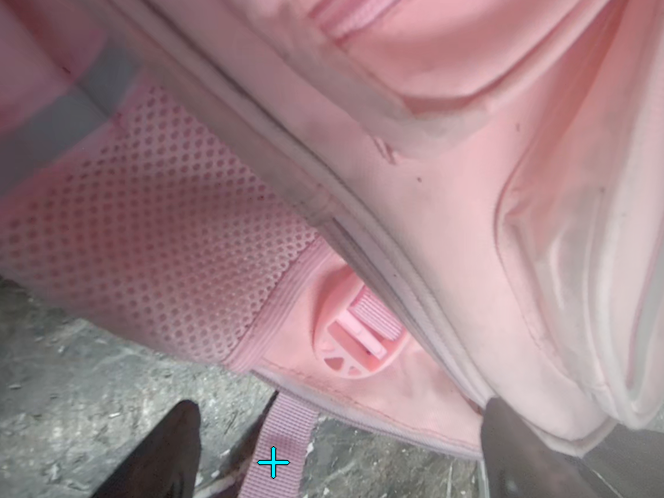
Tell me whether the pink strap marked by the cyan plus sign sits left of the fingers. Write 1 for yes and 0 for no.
1
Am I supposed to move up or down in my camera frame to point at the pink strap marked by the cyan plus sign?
down
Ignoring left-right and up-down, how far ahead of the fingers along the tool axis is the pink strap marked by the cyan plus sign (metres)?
0.043
